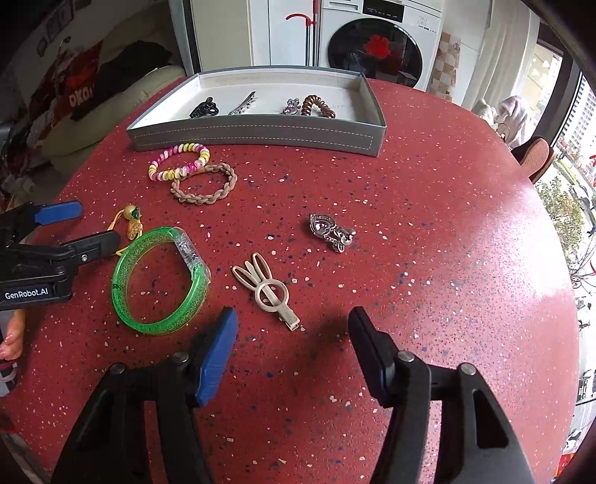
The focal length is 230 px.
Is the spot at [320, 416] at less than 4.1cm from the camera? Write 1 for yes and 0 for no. 0
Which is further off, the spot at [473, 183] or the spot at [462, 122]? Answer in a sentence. From the camera's viewpoint, the farther of the spot at [473, 183] and the spot at [462, 122] is the spot at [462, 122].
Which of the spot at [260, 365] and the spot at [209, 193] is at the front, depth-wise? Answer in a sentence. Measured from the camera, the closer of the spot at [260, 365] and the spot at [209, 193] is the spot at [260, 365].
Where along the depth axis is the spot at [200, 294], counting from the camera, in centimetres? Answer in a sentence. Measured from the camera, the spot at [200, 294] is 12.6cm away.
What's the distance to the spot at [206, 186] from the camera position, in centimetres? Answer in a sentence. The spot at [206, 186] sits 18.2cm from the camera.
